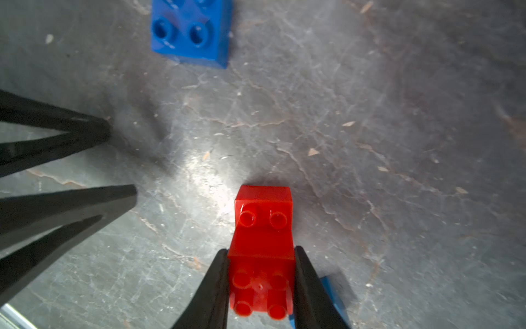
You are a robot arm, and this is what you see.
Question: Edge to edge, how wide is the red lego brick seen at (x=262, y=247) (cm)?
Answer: 3.0

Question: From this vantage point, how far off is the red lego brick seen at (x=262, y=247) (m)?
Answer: 0.088

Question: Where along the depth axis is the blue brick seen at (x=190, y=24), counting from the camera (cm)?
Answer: 8.2

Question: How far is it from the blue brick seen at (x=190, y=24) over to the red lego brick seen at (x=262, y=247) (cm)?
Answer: 10.0

